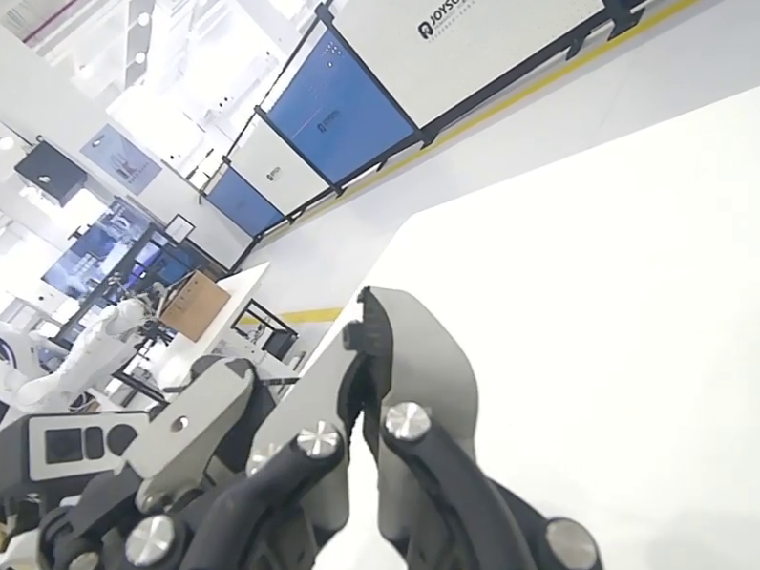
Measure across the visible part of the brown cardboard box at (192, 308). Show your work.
Actual span ≈ 24.0 cm
Edge pixels: (176, 331), (213, 281)
Span in the image = √((213 - 176)² + (331 - 281)²) = 62 px
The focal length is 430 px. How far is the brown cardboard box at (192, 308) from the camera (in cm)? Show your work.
Distance = focal length × actual span / span in the image = 430 × 24.0 / 62 = 166.5 cm
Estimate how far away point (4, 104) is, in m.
3.950
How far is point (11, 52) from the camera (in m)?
3.953
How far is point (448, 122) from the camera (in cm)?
283.0
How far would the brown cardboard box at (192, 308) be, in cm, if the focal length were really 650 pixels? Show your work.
Distance = focal length × actual span / span in the image = 650 × 24.0 / 62 = 251.6 cm
